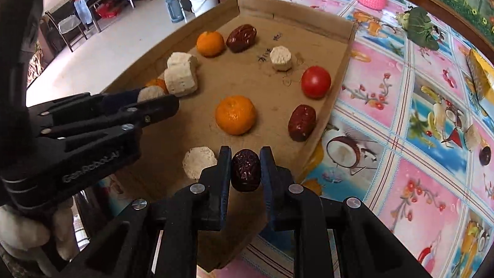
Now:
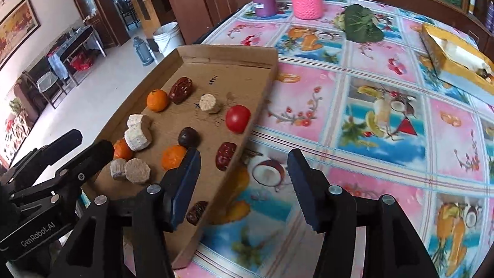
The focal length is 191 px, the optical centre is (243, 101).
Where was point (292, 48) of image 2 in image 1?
[359, 29]
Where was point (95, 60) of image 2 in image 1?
[122, 10]
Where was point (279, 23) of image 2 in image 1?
[343, 3]
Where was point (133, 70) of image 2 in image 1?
[161, 24]
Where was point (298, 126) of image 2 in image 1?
[372, 107]
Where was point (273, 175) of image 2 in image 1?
[349, 155]
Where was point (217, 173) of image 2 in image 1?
[289, 142]
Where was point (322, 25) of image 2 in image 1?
[383, 18]
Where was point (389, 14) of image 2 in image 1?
[442, 29]
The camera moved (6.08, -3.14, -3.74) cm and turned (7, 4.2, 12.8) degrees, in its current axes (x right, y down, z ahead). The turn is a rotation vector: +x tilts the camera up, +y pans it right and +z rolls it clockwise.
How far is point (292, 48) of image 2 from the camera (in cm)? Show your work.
Same point in image 1: (359, 29)
Lens distortion: too large to triangulate
Depth by eye ≈ 33.2 cm
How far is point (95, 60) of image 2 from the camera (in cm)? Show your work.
Same point in image 1: (122, 10)
Lens distortion: too large to triangulate
Depth by eye ≈ 295.3 cm
